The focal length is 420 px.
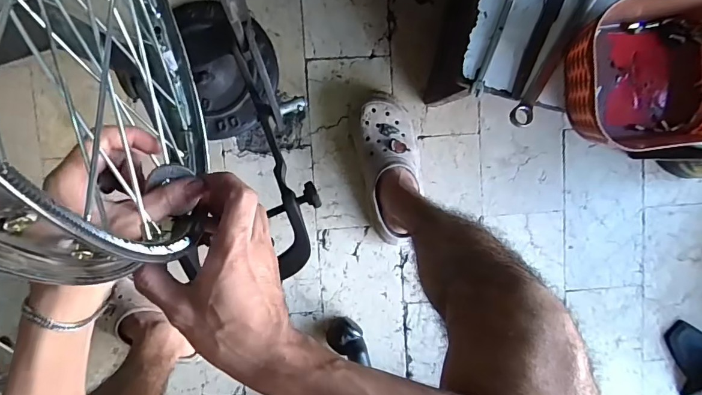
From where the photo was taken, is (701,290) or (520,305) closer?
(520,305)

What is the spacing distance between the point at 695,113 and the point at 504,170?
0.951ft

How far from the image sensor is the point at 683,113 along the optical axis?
54.3cm

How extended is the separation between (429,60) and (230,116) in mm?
357

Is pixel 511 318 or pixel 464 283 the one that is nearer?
pixel 511 318

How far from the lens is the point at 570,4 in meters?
0.515

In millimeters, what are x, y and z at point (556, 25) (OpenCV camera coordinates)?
(245, -206, 517)

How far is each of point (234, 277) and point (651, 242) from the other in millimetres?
860

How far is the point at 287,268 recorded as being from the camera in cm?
44.0

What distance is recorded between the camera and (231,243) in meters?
0.274

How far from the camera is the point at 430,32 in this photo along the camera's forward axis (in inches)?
29.04

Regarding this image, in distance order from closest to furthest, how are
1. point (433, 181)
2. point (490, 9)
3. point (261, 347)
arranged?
1. point (261, 347)
2. point (490, 9)
3. point (433, 181)

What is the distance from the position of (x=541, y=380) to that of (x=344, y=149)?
52.4 centimetres

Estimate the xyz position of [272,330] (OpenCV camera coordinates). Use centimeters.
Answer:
(-5.3, 8.9, 28.2)

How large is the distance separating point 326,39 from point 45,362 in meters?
0.619

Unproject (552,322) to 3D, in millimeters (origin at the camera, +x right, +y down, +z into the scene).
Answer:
(134, 83, 289)

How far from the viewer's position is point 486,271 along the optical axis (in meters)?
0.339

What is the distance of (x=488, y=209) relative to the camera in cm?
78.5

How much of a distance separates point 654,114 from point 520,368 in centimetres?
42.7

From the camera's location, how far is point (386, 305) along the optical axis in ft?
2.572

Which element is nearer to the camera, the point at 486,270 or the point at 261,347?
the point at 261,347

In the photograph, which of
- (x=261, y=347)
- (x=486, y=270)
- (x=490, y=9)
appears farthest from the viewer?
(x=490, y=9)

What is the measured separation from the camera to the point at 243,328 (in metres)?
0.271
